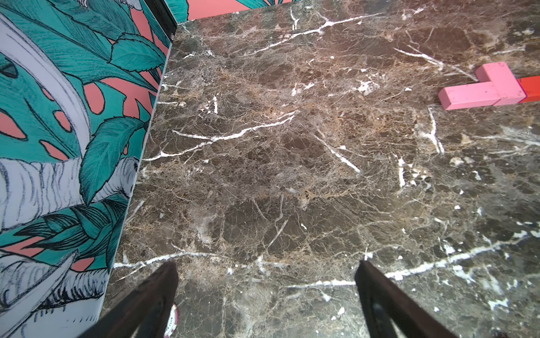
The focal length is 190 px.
Measured in 3D, the distance from the spot at pixel (111, 108) to the spot at pixel (127, 25) is 17.7 cm.
When the spot at pixel (290, 80) and the spot at pixel (287, 316) are compared by distance to the camera, the closer is the spot at pixel (287, 316).
The straight-line distance between the spot at pixel (290, 80) and the spot at pixel (287, 316) is 33.8 cm.
Looking through the camera, the spot at pixel (443, 254) is about 22.1 cm away.
The spot at pixel (443, 254) and the spot at pixel (84, 48) are 57.5 cm apart.
The spot at pixel (52, 266) has a depth from the camera of 25.0 cm.
Measured from the camera, the spot at pixel (84, 48) is 30.3 cm away.
The spot at pixel (111, 108) has a depth from the camera of 34.3 cm.
